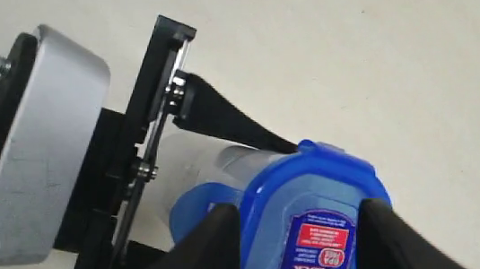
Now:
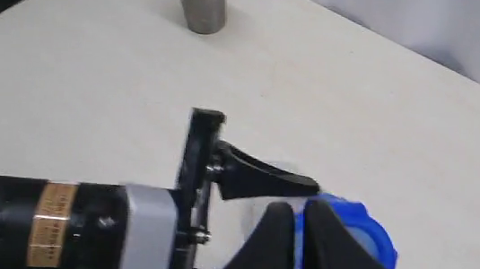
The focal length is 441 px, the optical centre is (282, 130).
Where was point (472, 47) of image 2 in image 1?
out of view
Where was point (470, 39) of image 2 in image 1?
out of view
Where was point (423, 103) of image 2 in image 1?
out of view
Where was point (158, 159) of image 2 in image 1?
hidden
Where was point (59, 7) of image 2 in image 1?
out of view
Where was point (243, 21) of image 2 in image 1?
out of view
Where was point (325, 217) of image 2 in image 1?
on the gripper
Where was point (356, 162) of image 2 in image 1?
out of view
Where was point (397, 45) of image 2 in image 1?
out of view
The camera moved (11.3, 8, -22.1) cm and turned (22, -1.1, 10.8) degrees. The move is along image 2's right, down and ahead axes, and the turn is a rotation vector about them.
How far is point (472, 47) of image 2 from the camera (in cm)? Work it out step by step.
Match in image 1: out of view, so can't triangulate
Depth by eye ≈ 63.4 cm
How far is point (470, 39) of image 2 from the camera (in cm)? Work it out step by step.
Match in image 1: out of view, so can't triangulate
Depth by eye ≈ 62.9 cm
